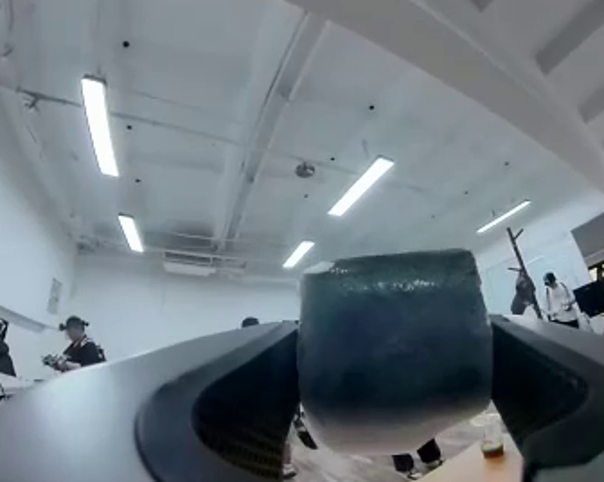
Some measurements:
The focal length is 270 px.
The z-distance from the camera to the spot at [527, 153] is 345 cm.
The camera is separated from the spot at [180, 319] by 568 cm.
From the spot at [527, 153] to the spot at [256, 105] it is 447 cm.
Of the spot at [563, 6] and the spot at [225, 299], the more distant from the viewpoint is the spot at [225, 299].
